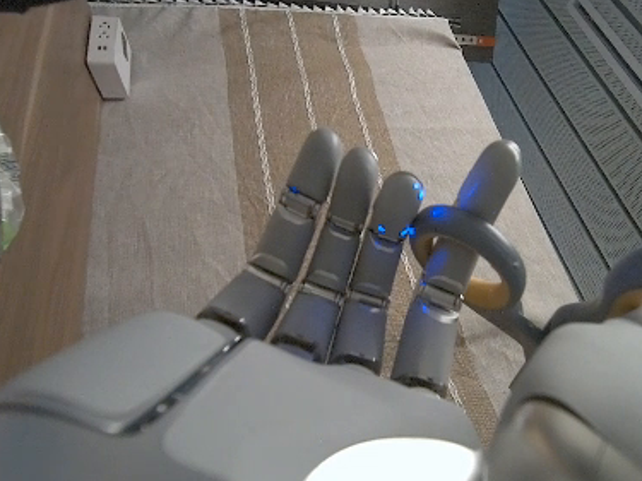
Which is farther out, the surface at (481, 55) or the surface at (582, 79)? surface at (481, 55)
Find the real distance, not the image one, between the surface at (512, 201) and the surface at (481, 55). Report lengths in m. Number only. 1.50
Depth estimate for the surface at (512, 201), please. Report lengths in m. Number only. 0.77
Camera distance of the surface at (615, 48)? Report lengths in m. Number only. 1.23
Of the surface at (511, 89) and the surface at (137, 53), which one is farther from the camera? surface at (511, 89)
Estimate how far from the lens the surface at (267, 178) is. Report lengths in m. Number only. 0.78
